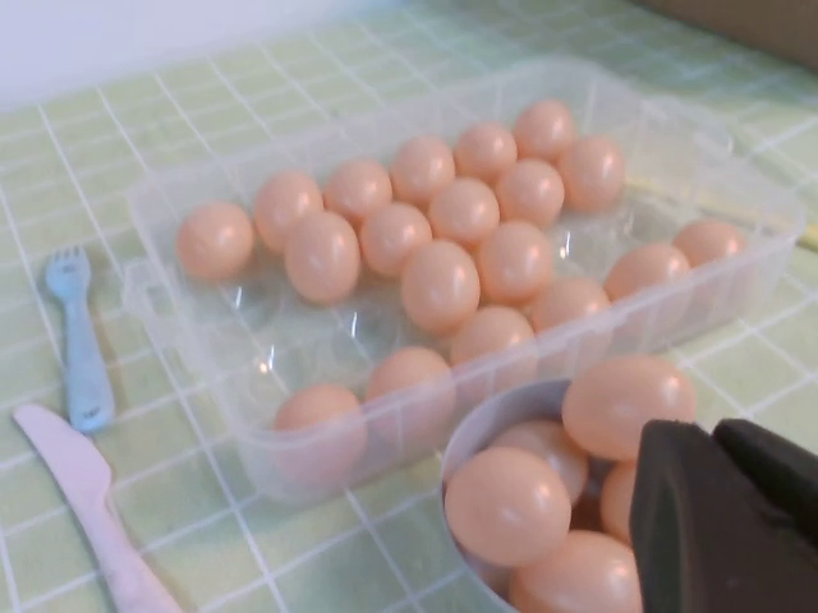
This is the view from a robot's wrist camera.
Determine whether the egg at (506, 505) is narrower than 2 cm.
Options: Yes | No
No
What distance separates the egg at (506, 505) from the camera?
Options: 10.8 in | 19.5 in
10.8 in
